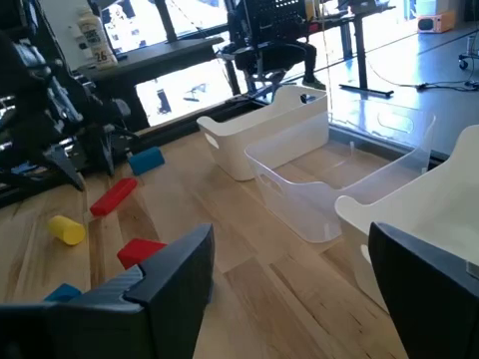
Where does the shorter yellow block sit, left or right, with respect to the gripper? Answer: Left.
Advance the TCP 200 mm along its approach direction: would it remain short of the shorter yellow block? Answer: Yes.
